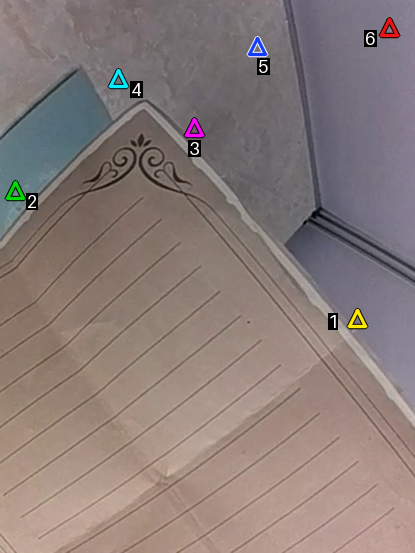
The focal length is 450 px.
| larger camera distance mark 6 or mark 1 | Mark 1 |
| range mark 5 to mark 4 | 213 millimeters |
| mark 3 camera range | 527 millimeters |
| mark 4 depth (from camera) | 414 millimeters |
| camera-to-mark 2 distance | 393 millimeters |
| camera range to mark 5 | 528 millimeters |
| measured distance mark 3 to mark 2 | 233 millimeters |
